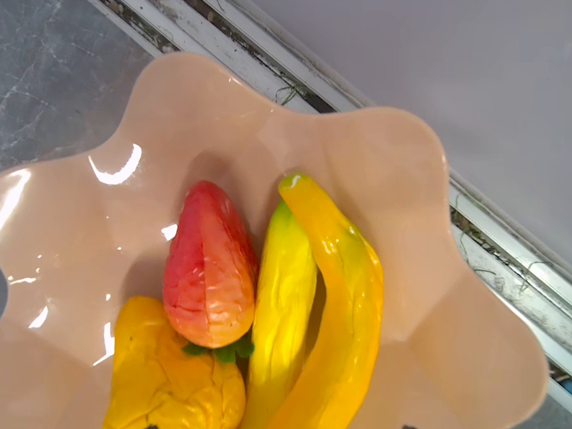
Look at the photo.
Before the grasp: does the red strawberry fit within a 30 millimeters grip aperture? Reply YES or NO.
NO.

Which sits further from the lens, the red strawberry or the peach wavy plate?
The peach wavy plate.

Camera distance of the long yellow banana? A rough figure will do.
145 millimeters.

